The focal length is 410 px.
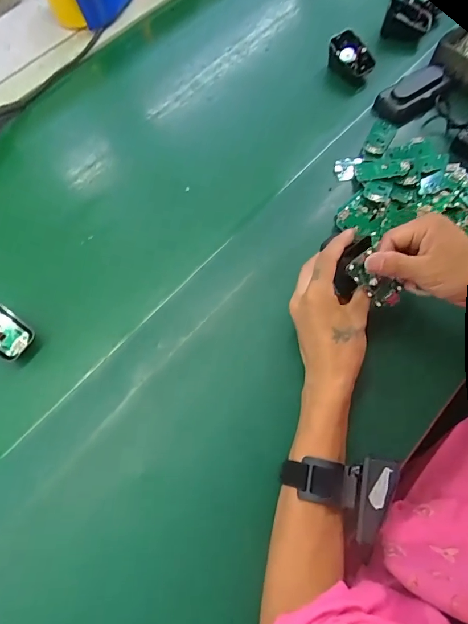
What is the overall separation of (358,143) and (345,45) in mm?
180

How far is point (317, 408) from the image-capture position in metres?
0.368

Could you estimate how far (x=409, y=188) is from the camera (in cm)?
50.9

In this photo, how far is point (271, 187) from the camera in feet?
3.449

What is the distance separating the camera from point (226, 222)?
1.073m

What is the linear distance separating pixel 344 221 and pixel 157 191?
1.779ft

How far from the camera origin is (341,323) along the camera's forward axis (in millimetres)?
385

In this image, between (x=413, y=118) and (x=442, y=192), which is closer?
(x=442, y=192)

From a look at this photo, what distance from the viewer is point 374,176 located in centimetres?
51.6

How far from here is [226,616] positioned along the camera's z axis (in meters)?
0.456

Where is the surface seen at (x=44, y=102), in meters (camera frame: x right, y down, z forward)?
(-0.285, -0.314, 0.616)

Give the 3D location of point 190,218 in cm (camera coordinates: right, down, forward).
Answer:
(-10.6, -22.9, 100.2)

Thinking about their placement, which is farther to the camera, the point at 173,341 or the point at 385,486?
the point at 173,341

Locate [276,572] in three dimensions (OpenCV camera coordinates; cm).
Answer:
(3.5, 21.4, 33.7)

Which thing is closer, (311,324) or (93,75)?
(311,324)

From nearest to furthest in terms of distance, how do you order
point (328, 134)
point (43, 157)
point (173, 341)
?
point (173, 341) < point (43, 157) < point (328, 134)

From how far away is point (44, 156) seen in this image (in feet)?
2.080

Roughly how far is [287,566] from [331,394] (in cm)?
14.3

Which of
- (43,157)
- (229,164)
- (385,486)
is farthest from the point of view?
(229,164)

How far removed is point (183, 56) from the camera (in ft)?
2.297

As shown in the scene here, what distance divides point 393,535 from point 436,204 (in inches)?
14.60

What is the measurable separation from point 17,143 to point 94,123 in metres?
0.157

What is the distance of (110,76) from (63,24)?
115mm
